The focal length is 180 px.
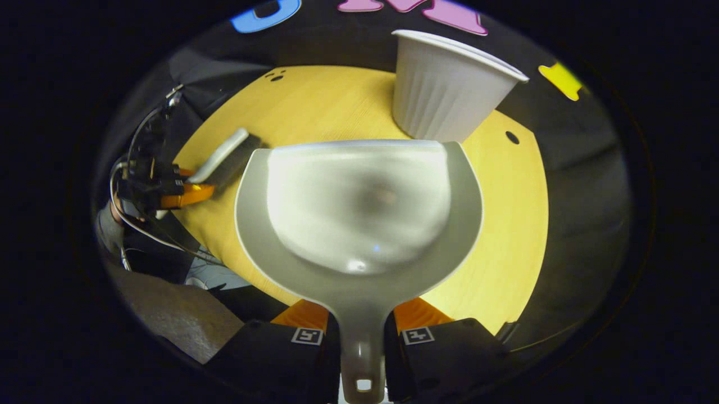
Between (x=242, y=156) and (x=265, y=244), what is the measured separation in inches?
8.57

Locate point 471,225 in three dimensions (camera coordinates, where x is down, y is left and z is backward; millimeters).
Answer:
(17, -86, -121)

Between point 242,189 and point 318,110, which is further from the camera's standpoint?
point 318,110

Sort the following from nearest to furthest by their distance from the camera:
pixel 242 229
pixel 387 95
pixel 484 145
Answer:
1. pixel 242 229
2. pixel 484 145
3. pixel 387 95

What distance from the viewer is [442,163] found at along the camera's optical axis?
6.55 inches

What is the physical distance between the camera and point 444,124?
257 millimetres

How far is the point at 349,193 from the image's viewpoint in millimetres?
168

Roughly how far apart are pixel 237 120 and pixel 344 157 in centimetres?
47.2

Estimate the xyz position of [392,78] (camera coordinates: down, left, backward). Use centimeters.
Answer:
(-46.9, -10.5, -43.5)

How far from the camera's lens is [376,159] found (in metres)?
0.170

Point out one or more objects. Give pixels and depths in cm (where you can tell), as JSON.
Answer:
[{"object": "broom", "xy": [224, 157], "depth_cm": 23.2}, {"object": "sleeve", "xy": [109, 224]}, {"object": "grey dustpan", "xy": [359, 207], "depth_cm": 16.4}, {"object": "bin", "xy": [444, 90], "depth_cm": 18.6}]

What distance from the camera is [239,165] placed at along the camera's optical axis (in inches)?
10.00

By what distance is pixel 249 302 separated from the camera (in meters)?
0.442

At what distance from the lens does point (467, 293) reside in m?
0.238

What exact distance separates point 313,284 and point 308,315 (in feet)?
0.110

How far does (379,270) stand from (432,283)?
2.02 inches

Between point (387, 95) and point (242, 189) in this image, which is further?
point (387, 95)

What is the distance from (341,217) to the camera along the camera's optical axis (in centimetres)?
16.3
